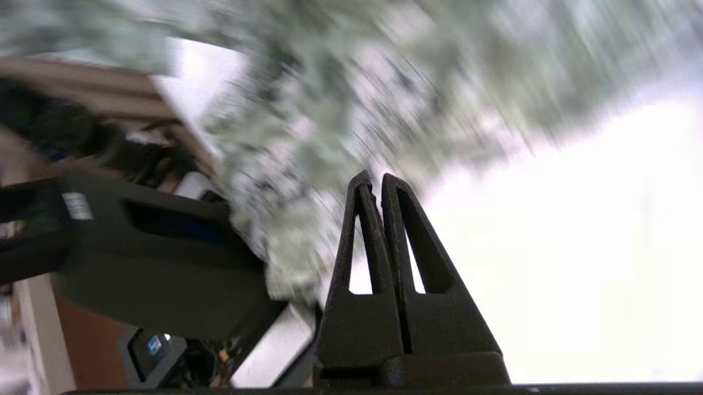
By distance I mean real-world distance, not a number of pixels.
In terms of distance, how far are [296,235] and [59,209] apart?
8.88 inches

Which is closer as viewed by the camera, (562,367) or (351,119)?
(562,367)

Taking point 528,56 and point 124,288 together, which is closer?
point 528,56

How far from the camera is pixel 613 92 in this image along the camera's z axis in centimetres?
22.2

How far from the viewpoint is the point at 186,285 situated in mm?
379

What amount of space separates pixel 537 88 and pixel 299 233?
28.4 centimetres

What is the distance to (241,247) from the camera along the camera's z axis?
0.461 meters

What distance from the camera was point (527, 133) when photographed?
0.833ft

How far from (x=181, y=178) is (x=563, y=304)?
0.597 metres

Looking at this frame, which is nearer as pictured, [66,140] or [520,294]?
[520,294]

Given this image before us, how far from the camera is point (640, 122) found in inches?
8.61

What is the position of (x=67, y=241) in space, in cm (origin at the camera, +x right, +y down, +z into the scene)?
(-23.9, 3.5, 29.2)

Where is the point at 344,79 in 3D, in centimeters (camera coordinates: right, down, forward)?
(-0.9, -13.3, 39.0)

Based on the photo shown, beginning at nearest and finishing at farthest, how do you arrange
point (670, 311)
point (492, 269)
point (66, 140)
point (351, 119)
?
point (670, 311) < point (492, 269) < point (351, 119) < point (66, 140)

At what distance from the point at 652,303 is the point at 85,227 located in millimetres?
439

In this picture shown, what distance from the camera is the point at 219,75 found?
0.576 meters

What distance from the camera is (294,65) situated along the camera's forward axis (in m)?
0.415

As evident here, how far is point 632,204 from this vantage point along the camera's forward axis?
0.739 feet

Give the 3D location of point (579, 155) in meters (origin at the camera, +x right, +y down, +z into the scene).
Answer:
(0.158, -0.031, 0.241)

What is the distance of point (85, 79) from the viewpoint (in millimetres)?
1372

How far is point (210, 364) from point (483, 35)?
1.715ft

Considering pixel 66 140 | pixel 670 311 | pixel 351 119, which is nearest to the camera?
pixel 670 311

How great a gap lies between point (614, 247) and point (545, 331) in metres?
0.080
